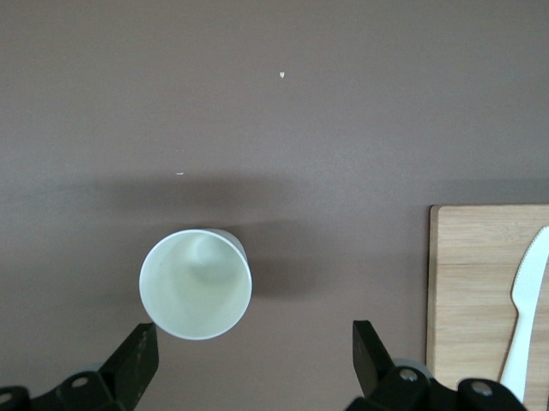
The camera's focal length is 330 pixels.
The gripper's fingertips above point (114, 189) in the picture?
No.
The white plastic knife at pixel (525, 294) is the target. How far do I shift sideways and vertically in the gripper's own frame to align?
The gripper should go 23.3 cm to the right and 3.3 cm down.
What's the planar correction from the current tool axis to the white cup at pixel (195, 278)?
To center the white cup at pixel (195, 278) on the tool axis, the gripper moves 6.2 cm to the left and 2.1 cm down.
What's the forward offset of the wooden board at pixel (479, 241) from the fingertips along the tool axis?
Approx. 12.6 cm.
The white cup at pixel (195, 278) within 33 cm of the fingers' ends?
yes
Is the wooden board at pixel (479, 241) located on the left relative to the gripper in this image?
no
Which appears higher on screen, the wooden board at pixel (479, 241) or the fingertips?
The wooden board at pixel (479, 241) is higher in the image.
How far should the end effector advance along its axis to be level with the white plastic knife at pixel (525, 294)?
That'd be 12.2 cm.
